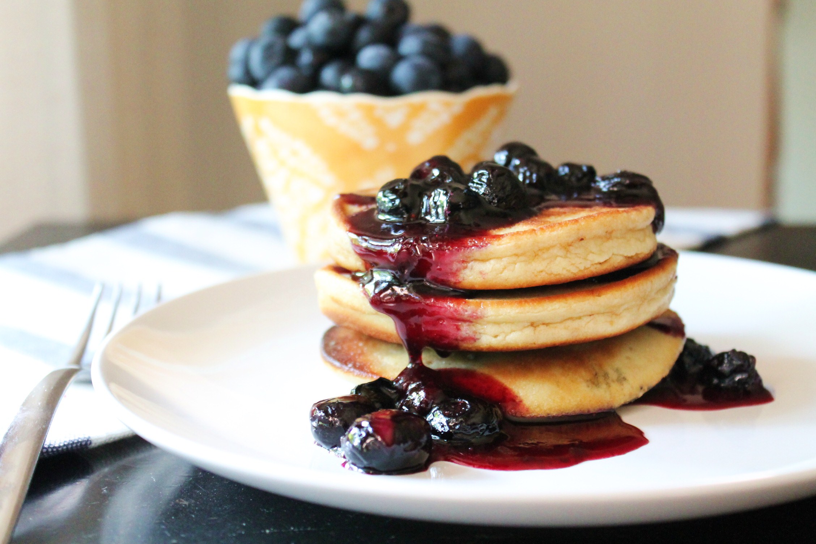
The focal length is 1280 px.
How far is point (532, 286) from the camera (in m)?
0.30
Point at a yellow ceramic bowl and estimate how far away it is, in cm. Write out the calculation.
Location: (356, 145)
Edges: (256, 167), (506, 111)
Size in the image = √((506 - 256)² + (167 - 111)²) = 256 px
Actual size ≈ 9.3 cm
Distance from the camera = focal length · actual size / size in the image = 1280 · 9.3 / 256 = 46.5 cm
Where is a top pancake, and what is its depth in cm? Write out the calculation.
Location: (529, 248)
Edges: (330, 253), (656, 243)
Size in the image = √((656 - 330)² + (253 - 243)²) = 326 px
Actual size ≈ 7.5 cm
Distance from the camera = focal length · actual size / size in the image = 1280 · 7.5 / 326 = 29.4 cm
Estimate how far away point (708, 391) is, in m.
0.31
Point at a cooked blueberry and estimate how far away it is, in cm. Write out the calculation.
Location: (387, 442)
Edges: (340, 445), (431, 441)
Size in the image = √((431 - 340)² + (445 - 441)²) = 91 px
Actual size ≈ 1.9 cm
Distance from the camera = focal length · actual size / size in the image = 1280 · 1.9 / 91 = 26.7 cm
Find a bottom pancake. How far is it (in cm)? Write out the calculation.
Location: (530, 369)
Edges: (326, 362), (669, 369)
Size in the image = √((669 - 326)² + (369 - 362)²) = 343 px
Actual size ≈ 8.1 cm
Distance from the camera = focal length · actual size / size in the image = 1280 · 8.1 / 343 = 30.2 cm
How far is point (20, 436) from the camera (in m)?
0.27
